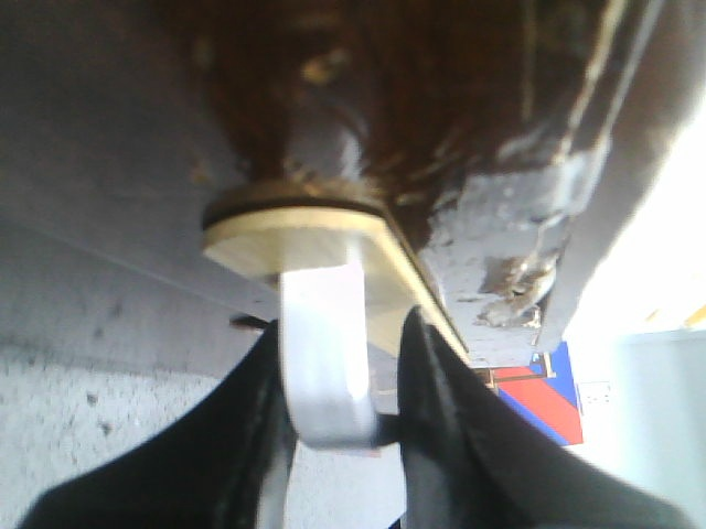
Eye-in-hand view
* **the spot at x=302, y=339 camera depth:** 91 mm
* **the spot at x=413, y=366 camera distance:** 112 mm
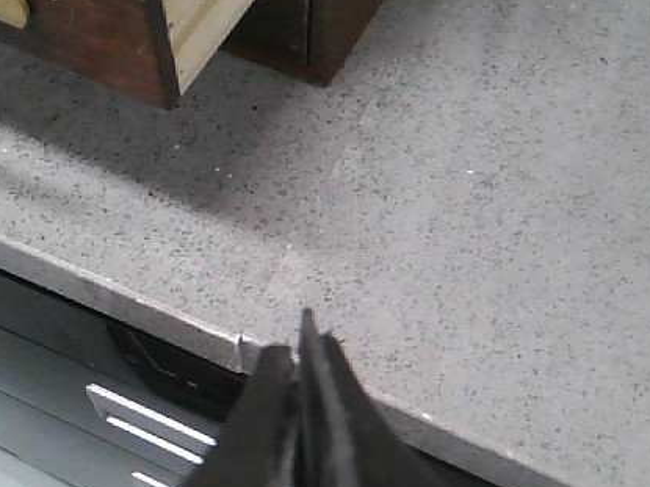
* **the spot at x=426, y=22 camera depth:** 505 mm
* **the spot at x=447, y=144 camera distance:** 450 mm
